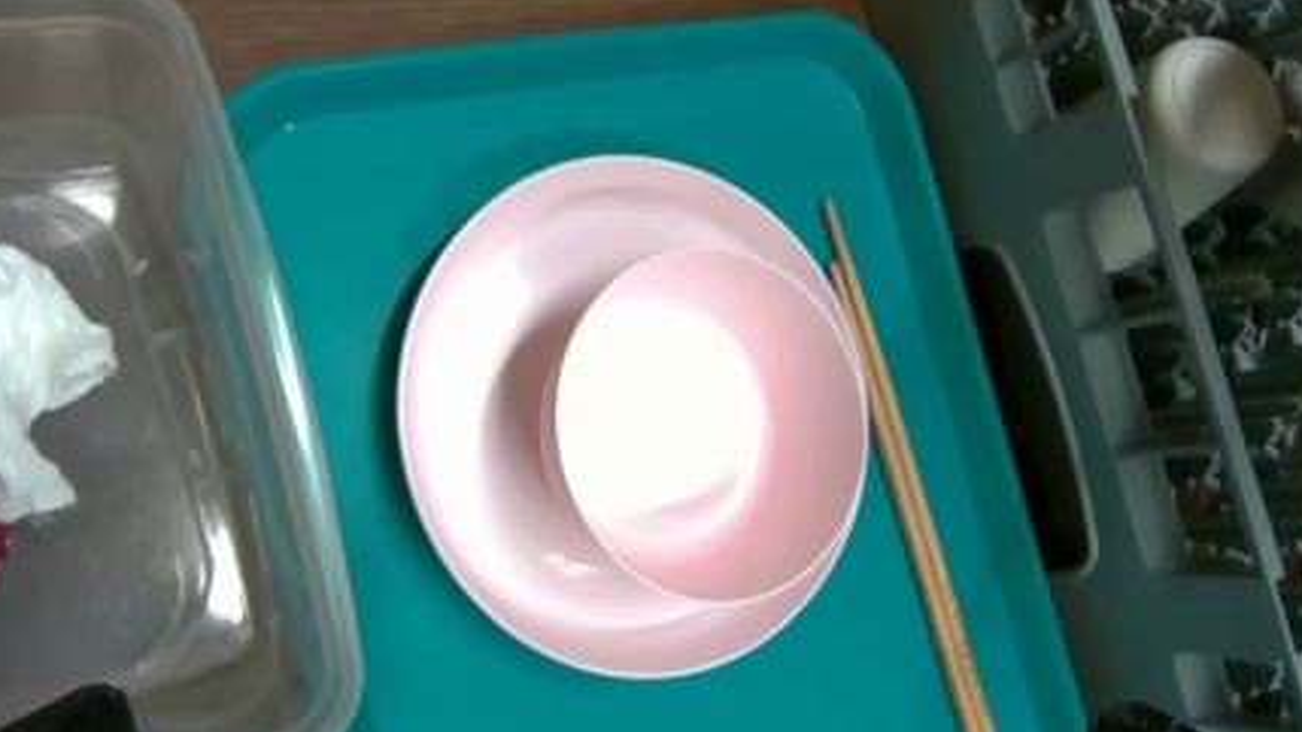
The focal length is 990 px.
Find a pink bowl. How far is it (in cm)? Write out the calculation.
Location: (711, 408)
Endpoints: (710, 250), (710, 602)
Apparent span = 602 − 250 = 352 px
True span ≈ 12.3 cm
Depth = focal length × true span / apparent span = 990 × 12.3 / 352 = 34.6 cm
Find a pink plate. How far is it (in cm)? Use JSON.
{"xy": [602, 211], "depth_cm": 36.3}
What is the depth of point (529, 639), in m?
0.322
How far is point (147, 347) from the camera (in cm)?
30.5
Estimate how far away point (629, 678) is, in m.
0.358
